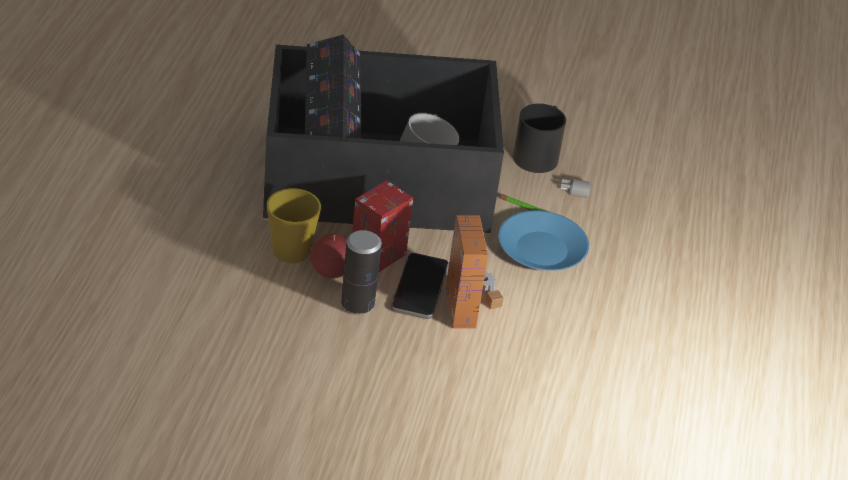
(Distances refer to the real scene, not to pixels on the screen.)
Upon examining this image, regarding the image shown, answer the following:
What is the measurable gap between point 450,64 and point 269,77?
386mm

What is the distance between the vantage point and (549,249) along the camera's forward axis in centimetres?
261.7

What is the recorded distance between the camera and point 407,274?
2.529 m

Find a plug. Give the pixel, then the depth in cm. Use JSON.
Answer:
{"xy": [577, 187], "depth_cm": 272.0}

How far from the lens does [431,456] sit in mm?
2254

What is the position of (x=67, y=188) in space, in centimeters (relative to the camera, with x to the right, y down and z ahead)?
(-59.2, -8.6, 262.0)

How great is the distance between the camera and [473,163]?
254.3 centimetres

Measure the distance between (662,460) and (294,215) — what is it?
711 mm

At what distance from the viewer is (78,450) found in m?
2.198

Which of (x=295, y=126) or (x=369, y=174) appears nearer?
(x=369, y=174)

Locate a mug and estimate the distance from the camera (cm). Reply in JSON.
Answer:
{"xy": [539, 138], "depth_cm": 272.7}

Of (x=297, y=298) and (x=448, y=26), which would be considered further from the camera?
(x=448, y=26)

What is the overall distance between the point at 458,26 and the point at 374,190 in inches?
27.98

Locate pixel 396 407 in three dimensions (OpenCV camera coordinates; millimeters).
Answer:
(-40, 246, 2319)

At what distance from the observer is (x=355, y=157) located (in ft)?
8.305

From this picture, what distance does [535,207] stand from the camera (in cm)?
268.9

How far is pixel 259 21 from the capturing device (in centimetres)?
305.2

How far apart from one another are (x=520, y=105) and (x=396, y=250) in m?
0.516

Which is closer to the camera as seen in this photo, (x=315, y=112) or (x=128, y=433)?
(x=128, y=433)
